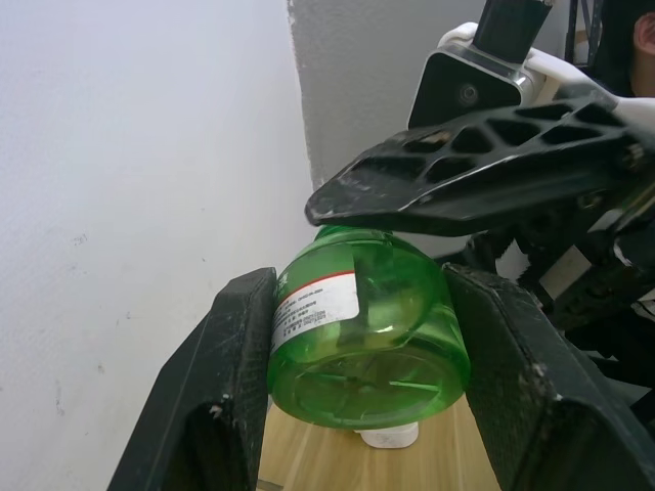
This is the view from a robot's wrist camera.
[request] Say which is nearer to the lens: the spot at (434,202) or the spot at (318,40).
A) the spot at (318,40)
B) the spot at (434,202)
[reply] B
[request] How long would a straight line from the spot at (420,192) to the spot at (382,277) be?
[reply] 0.019 metres
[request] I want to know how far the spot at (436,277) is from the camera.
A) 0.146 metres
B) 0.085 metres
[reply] B
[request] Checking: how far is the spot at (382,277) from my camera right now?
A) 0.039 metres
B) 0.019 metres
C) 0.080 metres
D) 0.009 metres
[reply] C
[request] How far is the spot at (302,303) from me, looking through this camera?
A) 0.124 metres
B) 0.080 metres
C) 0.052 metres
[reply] B
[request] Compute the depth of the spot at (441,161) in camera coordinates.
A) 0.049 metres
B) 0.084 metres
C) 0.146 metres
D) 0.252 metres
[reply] B
